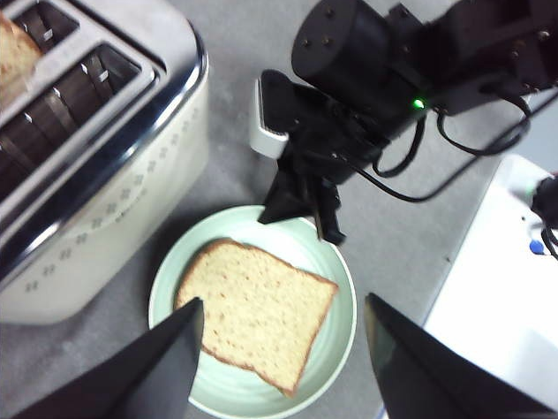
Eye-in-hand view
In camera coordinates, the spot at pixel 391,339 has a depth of 9.5 cm.
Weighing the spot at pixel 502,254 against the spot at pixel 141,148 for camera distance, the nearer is the spot at pixel 141,148.
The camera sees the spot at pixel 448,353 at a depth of 8.5 cm.
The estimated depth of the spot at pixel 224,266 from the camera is 39.8 cm.
